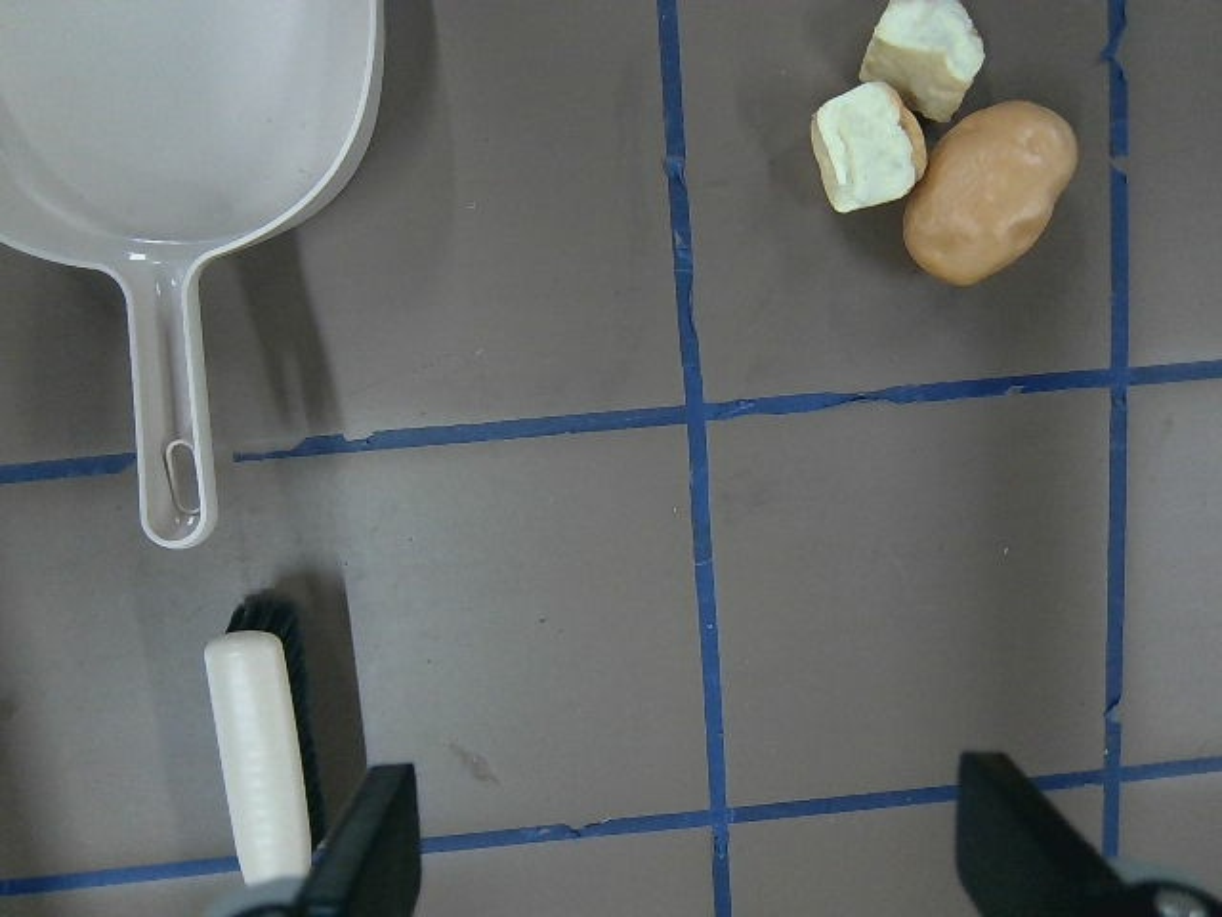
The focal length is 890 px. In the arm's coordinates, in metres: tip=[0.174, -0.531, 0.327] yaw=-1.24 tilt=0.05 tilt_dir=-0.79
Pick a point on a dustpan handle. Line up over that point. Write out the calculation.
Dustpan handle: pixel (176, 469)
Going straight down, the gripper lands at: (612, 510)
Offset right in the image ≈ -0.199 m
Offset up in the image ≈ 0.036 m
Image right, in the arm's axes = (cos(yaw), sin(yaw)) = (cos(-1.24), sin(-1.24)) = (0.325, -0.946)
Image up, in the arm's axes = (-sin(yaw), cos(yaw)) = (0.946, 0.325)
Move = offset right × image right + offset up × image up = -0.199 × (0.325, -0.946) + 0.036 × (0.946, 0.325) = (-0.031, 0.200) m
Target = tip + move = (0.174, -0.531) + (-0.031, 0.200) = (0.143, -0.331) m
Length of the move = √((-0.031)² + 0.200²) = 0.202 m
Lined up before the move (within 0.02 m)? 0.202 ≥ 0.02, so no
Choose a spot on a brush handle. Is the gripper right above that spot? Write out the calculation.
Brush handle: pixel (249, 677)
Going straight down, the gripper lands at: (612, 510)
Offset right in the image ≈ -0.184 m
Offset up in the image ≈ -0.071 m
Image right, in the arm's axes = (cos(yaw), sin(yaw)) = (cos(-1.24), sin(-1.24)) = (0.325, -0.946)
Image up, in the arm's axes = (-sin(yaw), cos(yaw)) = (0.946, 0.325)
Move = offset right × image right + offset up × image up = -0.184 × (0.325, -0.946) + (-0.071) × (0.946, 0.325) = (-0.127, 0.151) m
Target = tip + move = (0.174, -0.531) + (-0.127, 0.151) = (0.047, -0.380) m
Length of the move = √((-0.127)² + 0.151²) = 0.197 m
Lined up (within 0.02 m)? 0.197 ≥ 0.02, so no
